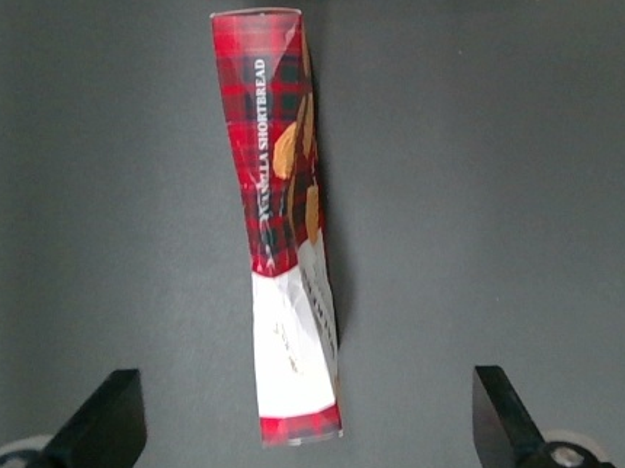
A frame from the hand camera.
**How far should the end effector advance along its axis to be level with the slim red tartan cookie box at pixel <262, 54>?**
Around 10.2 centimetres forward.

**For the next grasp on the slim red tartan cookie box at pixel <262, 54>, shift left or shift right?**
Left for the slim red tartan cookie box at pixel <262, 54>.

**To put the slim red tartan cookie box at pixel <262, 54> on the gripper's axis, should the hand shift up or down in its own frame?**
For pointing at the slim red tartan cookie box at pixel <262, 54>, the required vertical shift in gripper coordinates is up.

